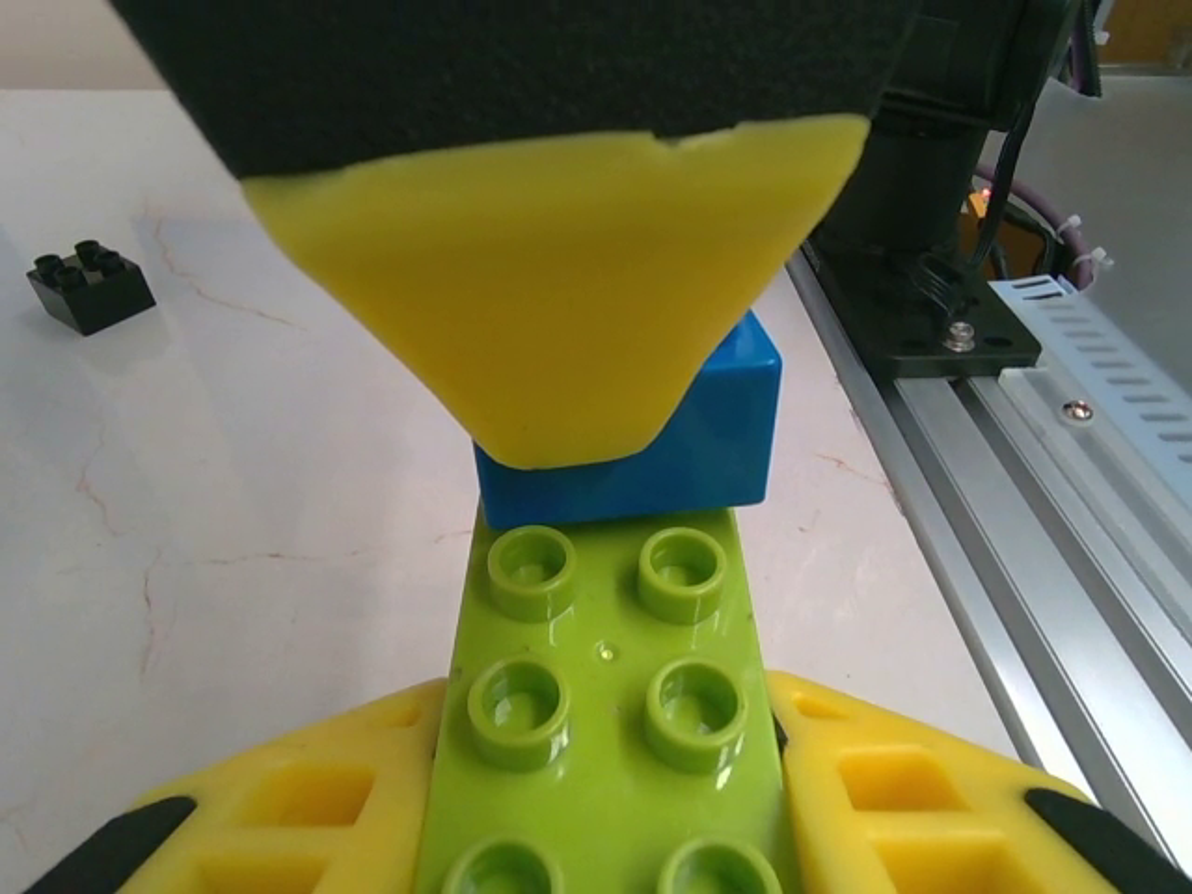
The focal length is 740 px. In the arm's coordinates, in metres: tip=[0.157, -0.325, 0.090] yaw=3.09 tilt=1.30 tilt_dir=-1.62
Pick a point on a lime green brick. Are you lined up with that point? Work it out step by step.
Lime green brick: at (606, 753)
Where the gripper would land, going straight down: (609, 718)
Offset right in the picture ≈ 0.000 m
Offset up in the picture ≈ -0.017 m
Picture right, in the arm's axes = (cos(yaw), sin(yaw)) = (cos(3.09), sin(3.09)) = (-0.999, 0.052)
Picture up, in the arm's axes = (-sin(yaw), cos(yaw)) = (-0.052, -0.999)
Move = offset right × picture right + offset up × picture up = 0.000 × (-0.999, 0.052) + (-0.017) × (-0.052, -0.999) = (0.001, 0.017) m
Target = tip + move = (0.157, -0.325) + (0.001, 0.017) = (0.158, -0.308) m
Length of the move = √(0.001² + 0.017²) = 0.017 m
Lined up (within 0.02 m)? 0.017 < 0.02, so yes
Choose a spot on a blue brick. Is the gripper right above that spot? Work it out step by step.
Blue brick: at (710, 457)
Where the gripper would land, going straight down: (609, 718)
Offset right in the picture ≈ 0.011 m
Offset up in the picture ≈ 0.012 m
Picture right, in the arm's axes = (cos(yaw), sin(yaw)) = (cos(3.09), sin(3.09)) = (-0.999, 0.052)
Picture up, in the arm's axes = (-sin(yaw), cos(yaw)) = (-0.052, -0.999)
Move = offset right × picture right + offset up × picture up = 0.011 × (-0.999, 0.052) + 0.012 × (-0.052, -0.999) = (-0.012, -0.011) m
Target = tip + move = (0.157, -0.325) + (-0.012, -0.011) = (0.145, -0.336) m
Length of the move = √((-0.012)² + (-0.011)²) = 0.016 m
Lined up (within 0.02 m)? 0.016 < 0.02, so yes
